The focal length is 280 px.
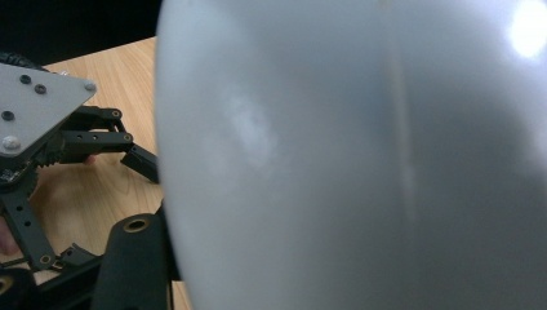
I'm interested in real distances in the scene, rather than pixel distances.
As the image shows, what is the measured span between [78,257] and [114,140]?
8.8 cm

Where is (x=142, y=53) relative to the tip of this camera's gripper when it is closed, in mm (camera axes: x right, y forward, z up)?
(-193, 283, 150)

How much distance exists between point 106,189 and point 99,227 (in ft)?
0.126

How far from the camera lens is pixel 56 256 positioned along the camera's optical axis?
17.3 cm

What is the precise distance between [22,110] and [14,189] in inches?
2.31

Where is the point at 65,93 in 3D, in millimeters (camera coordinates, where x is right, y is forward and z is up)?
(-114, 152, 33)

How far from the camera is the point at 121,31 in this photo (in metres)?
1.014

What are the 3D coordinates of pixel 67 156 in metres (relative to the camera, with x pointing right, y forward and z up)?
(-0.160, 0.217, -0.002)

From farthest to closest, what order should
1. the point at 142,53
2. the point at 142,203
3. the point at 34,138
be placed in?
the point at 142,53, the point at 142,203, the point at 34,138

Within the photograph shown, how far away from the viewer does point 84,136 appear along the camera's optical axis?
0.204m

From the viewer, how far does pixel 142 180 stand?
257mm

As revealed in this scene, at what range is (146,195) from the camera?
24.7 centimetres

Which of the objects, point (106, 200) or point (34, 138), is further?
point (106, 200)

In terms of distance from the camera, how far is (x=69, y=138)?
0.197 meters

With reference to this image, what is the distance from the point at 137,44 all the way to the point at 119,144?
255mm

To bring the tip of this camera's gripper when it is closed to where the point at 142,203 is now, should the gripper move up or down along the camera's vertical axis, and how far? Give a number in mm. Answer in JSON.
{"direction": "down", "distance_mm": 36}

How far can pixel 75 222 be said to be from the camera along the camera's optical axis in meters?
0.229

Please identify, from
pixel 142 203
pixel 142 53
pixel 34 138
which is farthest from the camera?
pixel 142 53

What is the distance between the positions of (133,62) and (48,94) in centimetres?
26.2

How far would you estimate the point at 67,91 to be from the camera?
0.154m

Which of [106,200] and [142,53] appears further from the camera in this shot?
[142,53]

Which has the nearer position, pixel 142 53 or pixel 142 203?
pixel 142 203

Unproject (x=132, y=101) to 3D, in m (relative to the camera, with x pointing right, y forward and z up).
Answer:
(-0.165, 0.328, 0.063)

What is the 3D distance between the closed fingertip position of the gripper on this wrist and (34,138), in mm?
130

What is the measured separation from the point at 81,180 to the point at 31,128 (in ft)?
0.445

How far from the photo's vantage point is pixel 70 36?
3.082 ft
